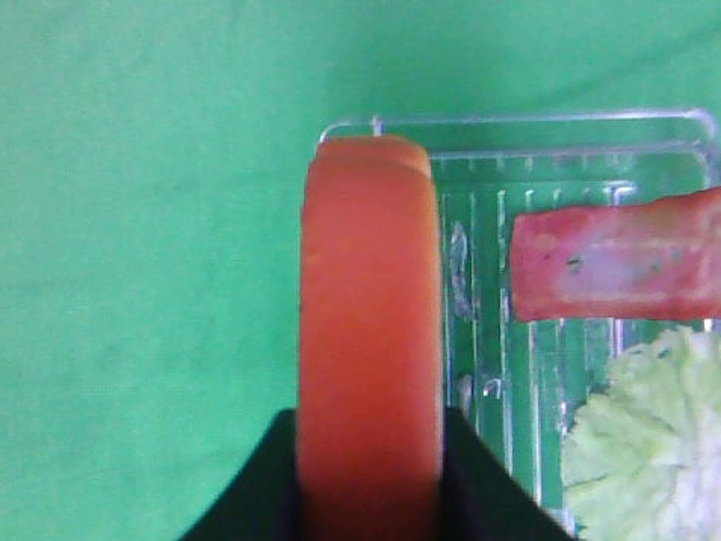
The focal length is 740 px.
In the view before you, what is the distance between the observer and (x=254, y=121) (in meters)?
0.288

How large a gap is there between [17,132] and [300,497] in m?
0.241

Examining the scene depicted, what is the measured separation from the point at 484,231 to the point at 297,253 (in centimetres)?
7.4

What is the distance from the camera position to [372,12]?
288 millimetres

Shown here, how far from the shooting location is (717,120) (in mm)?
297

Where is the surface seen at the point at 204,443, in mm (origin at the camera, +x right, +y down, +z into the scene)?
(-61, 68, 292)

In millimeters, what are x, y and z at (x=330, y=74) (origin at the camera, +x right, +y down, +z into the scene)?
(-12, -76, 289)

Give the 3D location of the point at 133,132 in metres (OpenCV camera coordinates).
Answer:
(-0.087, -0.053, 0.286)

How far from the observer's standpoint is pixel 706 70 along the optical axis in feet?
0.970

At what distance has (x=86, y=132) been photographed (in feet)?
0.935

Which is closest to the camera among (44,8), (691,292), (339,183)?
(339,183)

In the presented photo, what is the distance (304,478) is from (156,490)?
8.73 inches

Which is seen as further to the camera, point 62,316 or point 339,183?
point 62,316

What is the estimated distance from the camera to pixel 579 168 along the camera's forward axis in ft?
0.964

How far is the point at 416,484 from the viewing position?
9.1 centimetres

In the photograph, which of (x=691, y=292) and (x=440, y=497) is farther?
(x=691, y=292)

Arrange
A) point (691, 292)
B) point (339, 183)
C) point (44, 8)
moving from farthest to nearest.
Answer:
point (44, 8)
point (691, 292)
point (339, 183)

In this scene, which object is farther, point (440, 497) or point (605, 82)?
point (605, 82)

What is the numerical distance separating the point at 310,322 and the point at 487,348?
21.4 cm

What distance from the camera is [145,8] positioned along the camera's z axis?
0.931ft

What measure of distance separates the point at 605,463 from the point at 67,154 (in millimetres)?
239

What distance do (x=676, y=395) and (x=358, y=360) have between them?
0.208m

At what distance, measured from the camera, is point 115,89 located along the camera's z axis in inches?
11.21
